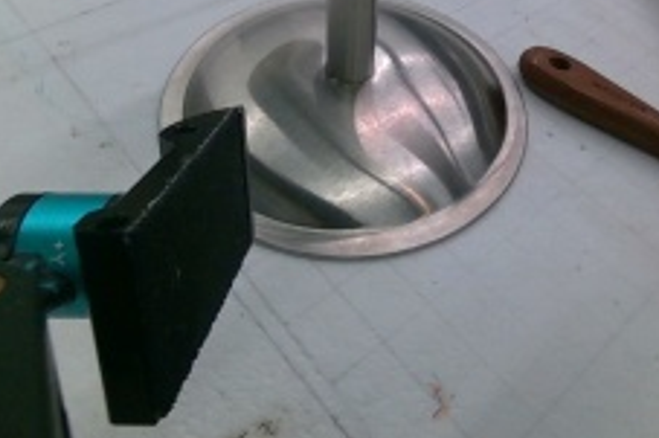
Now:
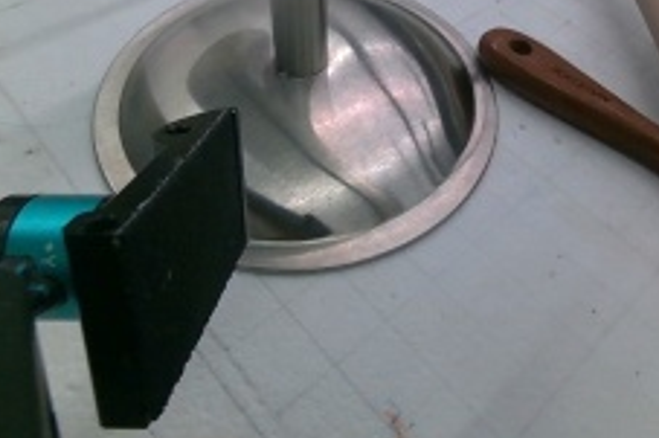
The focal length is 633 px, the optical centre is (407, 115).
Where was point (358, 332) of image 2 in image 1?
[403, 313]
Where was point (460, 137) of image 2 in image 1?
[491, 142]
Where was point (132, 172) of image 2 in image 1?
hidden
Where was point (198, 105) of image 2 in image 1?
[256, 107]
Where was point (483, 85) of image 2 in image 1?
[515, 95]
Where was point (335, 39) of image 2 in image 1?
[378, 50]
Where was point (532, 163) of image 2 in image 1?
[559, 168]
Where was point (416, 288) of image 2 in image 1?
[455, 276]
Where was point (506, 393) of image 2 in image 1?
[537, 371]
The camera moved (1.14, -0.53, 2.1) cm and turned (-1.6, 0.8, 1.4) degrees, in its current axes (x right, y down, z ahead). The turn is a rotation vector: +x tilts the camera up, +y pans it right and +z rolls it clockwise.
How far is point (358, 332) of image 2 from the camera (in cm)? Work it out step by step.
Same point in image 1: (403, 313)
Lens distortion: small
Corrected for the turn = (403, 313) rotated by (1.6, -0.8, -1.4) degrees = (399, 294)
Parallax in x = 399 - 358 = 41 px
Pixels from centre = 399 - 407 = -8 px
Depth = (focal length · move right - pixels from centre · move ahead) / parallax = (633 · 1.14 - (-8) · 2.1) / 41 = (721.62 - (-16.8)) / 41 = 738.42 / 41 = 18.0 cm
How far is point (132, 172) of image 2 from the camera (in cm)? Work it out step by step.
Same point in image 1: hidden, so can't triangulate
Estimated depth ≈ 20.9 cm
